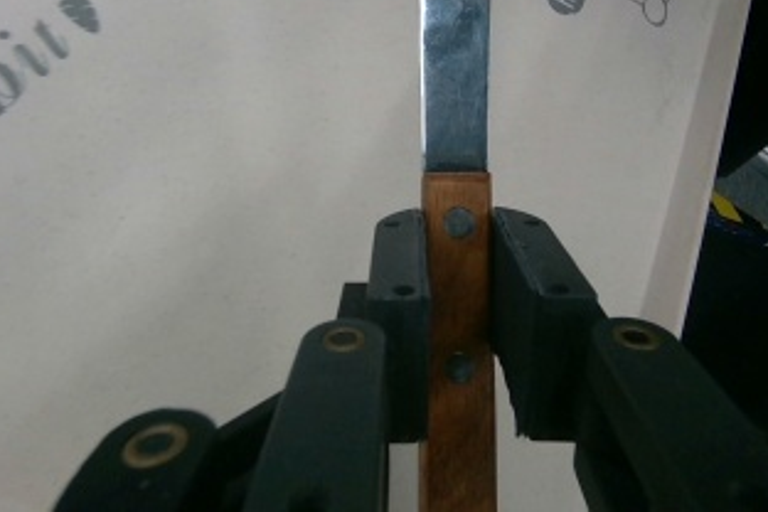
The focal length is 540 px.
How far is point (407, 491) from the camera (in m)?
0.14
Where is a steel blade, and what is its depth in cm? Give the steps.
Location: (459, 67)
Edge pixels: (422, 46), (488, 46)
Size in pixels = 488 - 422 = 66 px
True size ≈ 1.2 cm
Depth = focal length × true size / size in pixels = 540 × 1.2 / 66 = 9.8 cm
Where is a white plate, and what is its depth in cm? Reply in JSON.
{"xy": [131, 235], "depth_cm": 14.6}
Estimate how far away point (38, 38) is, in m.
0.16
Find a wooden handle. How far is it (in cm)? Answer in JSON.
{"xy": [459, 451], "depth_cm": 9.4}
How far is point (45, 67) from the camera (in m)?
0.15
